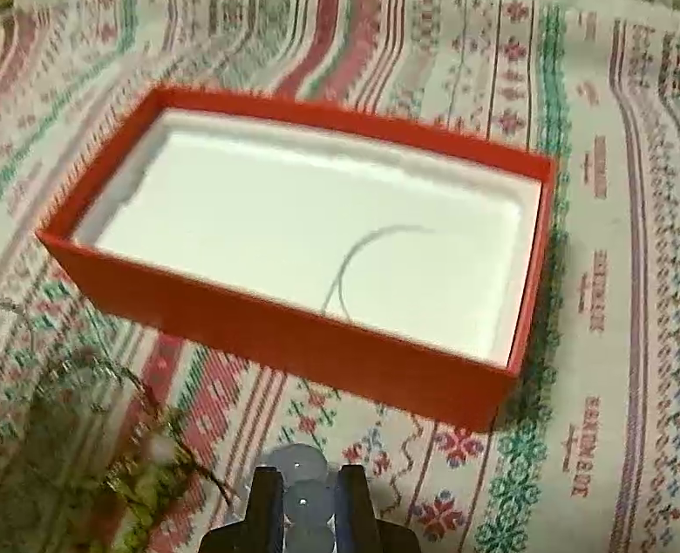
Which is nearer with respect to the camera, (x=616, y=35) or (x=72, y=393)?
(x=72, y=393)

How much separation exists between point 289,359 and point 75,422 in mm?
99

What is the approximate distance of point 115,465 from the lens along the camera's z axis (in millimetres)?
191

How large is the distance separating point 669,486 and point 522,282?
0.323 feet

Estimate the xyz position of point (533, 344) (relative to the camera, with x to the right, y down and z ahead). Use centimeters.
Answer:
(7.9, 2.6, 20.8)

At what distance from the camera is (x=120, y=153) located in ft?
0.72

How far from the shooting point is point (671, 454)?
0.17 metres

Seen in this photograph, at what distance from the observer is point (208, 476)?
0.19 meters

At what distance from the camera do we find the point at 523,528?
166 mm

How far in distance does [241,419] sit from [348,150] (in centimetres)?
11.5

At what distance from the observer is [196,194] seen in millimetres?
217

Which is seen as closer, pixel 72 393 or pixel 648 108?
pixel 72 393

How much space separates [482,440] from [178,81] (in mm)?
271

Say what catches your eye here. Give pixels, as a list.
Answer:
- pale blue bead bracelet [303, 508]

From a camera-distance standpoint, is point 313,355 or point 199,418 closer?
point 313,355

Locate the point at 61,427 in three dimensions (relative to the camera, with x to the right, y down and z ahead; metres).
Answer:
(-0.119, 0.062, 0.200)

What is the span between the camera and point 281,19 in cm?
34.5

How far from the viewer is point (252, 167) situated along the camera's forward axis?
222 mm
